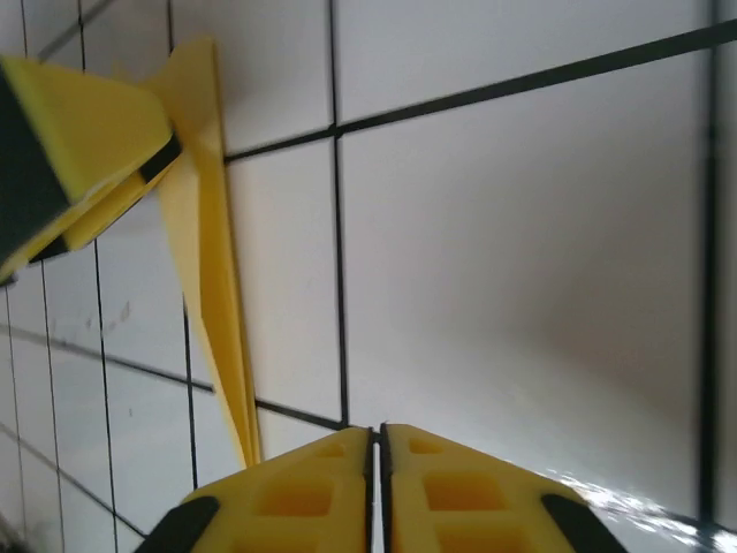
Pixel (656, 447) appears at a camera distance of 0.099 m.
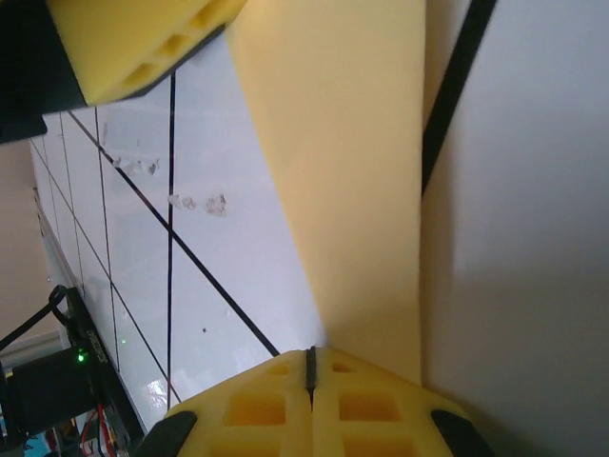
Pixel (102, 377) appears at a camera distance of 0.334 m.
